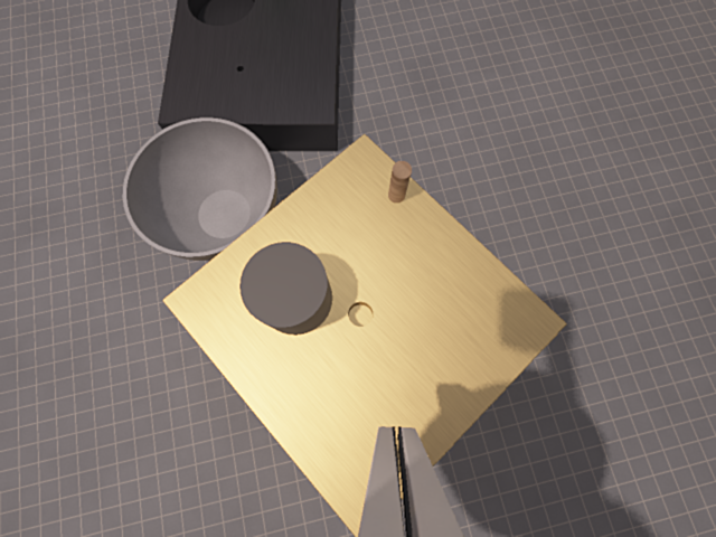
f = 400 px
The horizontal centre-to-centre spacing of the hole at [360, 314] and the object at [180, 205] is 131 mm.
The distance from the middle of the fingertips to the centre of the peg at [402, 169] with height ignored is 114 mm.
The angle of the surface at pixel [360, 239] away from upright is 90°.
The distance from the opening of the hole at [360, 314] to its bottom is 11 mm.
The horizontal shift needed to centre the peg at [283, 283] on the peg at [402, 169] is 80 mm.
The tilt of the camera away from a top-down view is 15°.
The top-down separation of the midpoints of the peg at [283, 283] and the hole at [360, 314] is 35 mm.
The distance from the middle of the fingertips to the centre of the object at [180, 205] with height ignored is 170 mm.
